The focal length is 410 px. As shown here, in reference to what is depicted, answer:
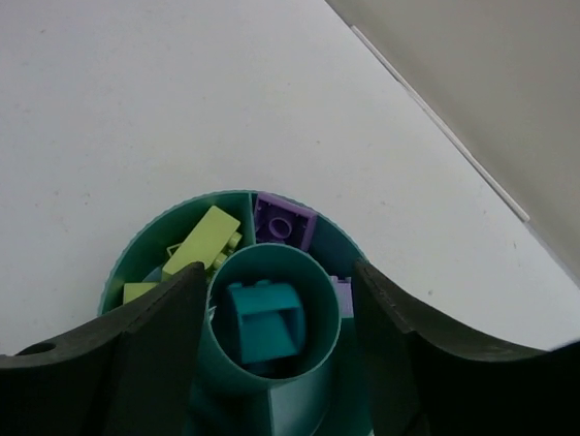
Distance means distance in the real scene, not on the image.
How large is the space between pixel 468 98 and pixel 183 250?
40.2 centimetres

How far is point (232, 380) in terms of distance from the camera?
0.583 ft

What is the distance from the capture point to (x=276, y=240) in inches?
9.12

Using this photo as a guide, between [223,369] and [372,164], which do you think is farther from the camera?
[372,164]

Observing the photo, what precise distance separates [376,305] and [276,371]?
0.346 ft

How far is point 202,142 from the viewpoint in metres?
0.356

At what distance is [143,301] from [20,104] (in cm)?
29.3

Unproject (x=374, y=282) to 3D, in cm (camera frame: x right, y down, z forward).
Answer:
(2.4, 1.9, 11.8)

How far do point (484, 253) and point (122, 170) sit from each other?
0.346 metres

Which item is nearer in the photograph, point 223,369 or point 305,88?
point 223,369

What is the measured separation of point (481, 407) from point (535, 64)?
45.4cm

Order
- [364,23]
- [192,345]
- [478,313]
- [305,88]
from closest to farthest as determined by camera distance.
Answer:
[192,345]
[478,313]
[305,88]
[364,23]

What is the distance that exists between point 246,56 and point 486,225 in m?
0.309

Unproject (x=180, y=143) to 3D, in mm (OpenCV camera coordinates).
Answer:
(-93, -64, 347)

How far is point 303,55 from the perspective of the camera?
458 millimetres

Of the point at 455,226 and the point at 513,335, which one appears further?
the point at 455,226

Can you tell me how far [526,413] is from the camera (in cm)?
4.4

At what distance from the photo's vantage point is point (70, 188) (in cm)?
29.7

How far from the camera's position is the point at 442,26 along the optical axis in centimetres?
45.8

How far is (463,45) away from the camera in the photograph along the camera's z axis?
45.0cm

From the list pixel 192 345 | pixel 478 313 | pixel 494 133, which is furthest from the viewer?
pixel 494 133

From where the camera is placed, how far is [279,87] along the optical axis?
0.420 m

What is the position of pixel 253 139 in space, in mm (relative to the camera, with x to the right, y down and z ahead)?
(-34, -72, 375)
